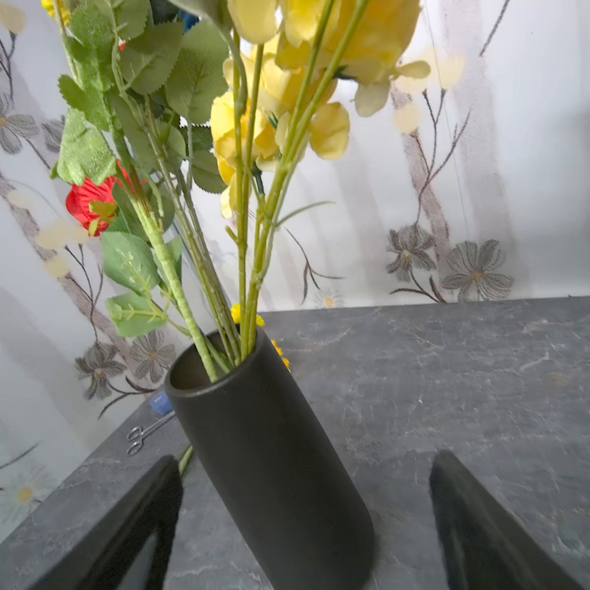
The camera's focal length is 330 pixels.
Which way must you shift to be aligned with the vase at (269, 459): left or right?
left
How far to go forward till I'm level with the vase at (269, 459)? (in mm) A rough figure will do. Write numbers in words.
eighty millimetres
